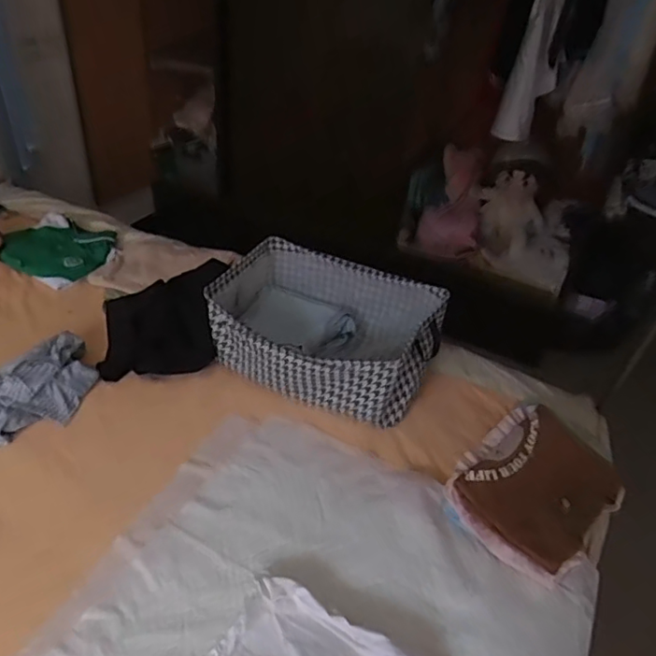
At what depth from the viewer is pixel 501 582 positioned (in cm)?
97.2

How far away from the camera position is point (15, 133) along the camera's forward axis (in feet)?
6.93

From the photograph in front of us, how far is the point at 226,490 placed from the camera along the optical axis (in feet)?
3.56

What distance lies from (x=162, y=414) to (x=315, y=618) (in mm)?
572

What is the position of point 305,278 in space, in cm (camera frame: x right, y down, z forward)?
(-6.2, -13.3, 156.7)

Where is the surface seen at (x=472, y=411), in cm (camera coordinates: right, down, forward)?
(34.1, 19.8, 137.0)

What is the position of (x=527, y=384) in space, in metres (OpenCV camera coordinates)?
(0.487, 0.138, 1.416)

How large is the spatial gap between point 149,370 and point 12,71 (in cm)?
138.7

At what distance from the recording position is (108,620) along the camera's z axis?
877 millimetres

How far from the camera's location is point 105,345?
1370 millimetres

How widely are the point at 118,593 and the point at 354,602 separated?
1.239ft

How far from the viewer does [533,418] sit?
4.032 ft

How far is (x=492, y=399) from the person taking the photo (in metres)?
1.39

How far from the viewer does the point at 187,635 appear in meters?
0.86

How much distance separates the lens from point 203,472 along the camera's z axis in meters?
1.12

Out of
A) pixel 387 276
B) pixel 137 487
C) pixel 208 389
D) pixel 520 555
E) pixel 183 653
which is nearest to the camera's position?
pixel 183 653

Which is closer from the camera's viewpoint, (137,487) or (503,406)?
(137,487)

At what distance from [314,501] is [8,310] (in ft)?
3.18

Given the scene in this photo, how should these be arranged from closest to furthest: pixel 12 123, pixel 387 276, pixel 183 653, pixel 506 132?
1. pixel 183 653
2. pixel 387 276
3. pixel 12 123
4. pixel 506 132

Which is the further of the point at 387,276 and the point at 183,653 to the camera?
the point at 387,276

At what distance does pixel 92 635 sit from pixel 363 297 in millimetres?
970

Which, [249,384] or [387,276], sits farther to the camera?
[387,276]

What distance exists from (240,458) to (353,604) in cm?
35.5
